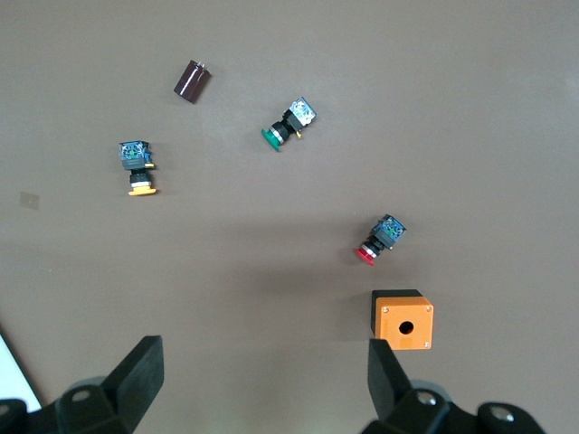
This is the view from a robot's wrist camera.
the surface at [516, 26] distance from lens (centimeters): 50.0
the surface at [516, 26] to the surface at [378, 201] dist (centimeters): 31.6
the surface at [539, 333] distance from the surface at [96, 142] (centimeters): 78.0
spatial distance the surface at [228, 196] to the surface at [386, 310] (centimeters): 29.3
